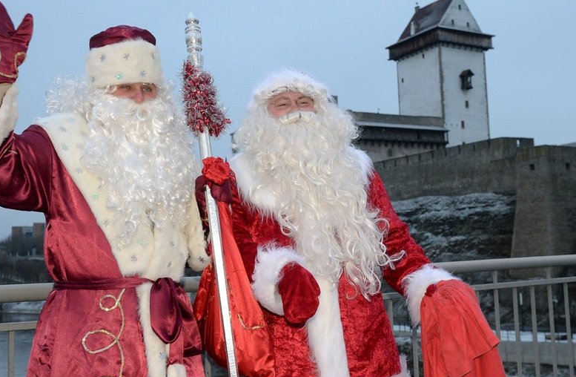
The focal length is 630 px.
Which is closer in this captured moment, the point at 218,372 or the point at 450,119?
the point at 218,372

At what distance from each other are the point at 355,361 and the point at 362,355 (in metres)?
0.03

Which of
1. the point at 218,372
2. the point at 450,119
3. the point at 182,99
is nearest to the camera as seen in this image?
the point at 182,99

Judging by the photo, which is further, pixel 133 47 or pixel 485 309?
pixel 485 309

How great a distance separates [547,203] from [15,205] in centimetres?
2484

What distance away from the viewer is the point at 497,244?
26.1 meters

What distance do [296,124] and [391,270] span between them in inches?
26.6

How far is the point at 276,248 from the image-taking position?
7.20 feet

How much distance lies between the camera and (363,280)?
227 centimetres

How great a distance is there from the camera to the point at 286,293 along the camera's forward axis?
2.03 metres

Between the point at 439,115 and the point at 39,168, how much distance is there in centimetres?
3910

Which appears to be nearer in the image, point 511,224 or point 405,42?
point 511,224

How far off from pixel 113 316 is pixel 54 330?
0.54ft

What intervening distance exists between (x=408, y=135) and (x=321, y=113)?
1469 inches

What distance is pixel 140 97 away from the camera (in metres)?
2.03

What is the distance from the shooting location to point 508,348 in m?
14.2

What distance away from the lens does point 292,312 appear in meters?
2.01

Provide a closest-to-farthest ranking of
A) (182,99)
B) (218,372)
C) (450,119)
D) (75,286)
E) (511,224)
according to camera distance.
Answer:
1. (75,286)
2. (182,99)
3. (218,372)
4. (511,224)
5. (450,119)

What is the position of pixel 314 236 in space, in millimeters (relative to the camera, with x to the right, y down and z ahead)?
(94, 169, 2233)

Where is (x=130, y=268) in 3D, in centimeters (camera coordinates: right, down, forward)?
(-46, 23, 182)

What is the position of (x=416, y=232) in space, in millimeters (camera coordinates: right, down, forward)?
(5664, 1942, 27993)

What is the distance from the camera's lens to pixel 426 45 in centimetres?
4003

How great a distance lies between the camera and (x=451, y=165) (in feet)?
91.0
